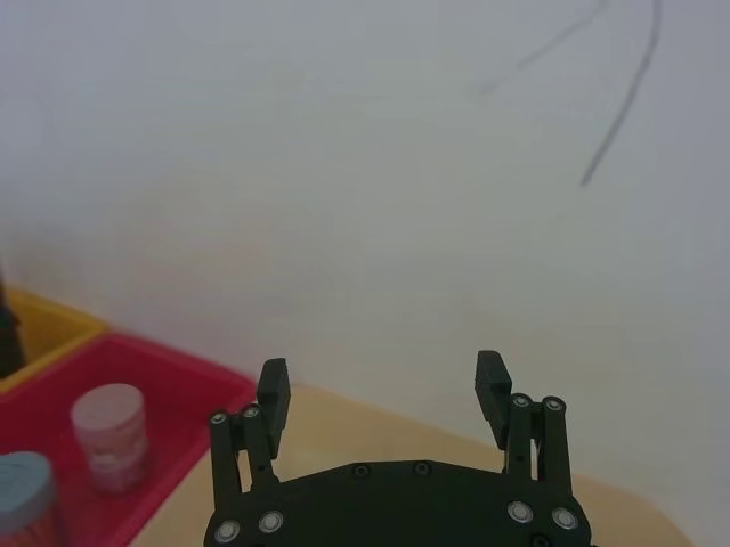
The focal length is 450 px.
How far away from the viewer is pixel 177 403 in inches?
17.03

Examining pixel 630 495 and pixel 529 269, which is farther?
pixel 630 495

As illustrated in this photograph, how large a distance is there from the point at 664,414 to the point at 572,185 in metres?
0.18

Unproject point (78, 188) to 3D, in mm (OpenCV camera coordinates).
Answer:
(-265, -78, 407)

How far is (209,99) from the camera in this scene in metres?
0.33

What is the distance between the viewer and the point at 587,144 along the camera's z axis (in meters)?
0.25

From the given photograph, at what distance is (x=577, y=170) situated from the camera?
26.2 cm

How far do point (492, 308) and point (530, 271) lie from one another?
3.9cm

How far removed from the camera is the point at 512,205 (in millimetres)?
285

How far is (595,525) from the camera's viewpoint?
0.35m

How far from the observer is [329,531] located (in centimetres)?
9.9

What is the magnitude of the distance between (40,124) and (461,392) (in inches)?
16.89

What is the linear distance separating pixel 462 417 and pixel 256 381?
188 millimetres

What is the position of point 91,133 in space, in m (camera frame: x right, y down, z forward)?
(-0.233, -0.119, 0.375)

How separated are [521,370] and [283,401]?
22.8 cm

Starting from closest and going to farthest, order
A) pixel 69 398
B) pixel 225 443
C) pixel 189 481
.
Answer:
pixel 225 443, pixel 189 481, pixel 69 398

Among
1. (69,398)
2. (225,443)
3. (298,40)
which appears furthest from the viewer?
(69,398)

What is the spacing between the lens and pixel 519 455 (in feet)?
0.44

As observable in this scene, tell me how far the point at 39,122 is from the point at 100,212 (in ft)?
0.29

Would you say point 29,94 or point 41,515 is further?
point 29,94

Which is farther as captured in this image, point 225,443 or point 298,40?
point 298,40

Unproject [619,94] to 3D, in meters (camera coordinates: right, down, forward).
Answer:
(0.135, -0.096, 0.237)

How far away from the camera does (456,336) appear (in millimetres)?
341
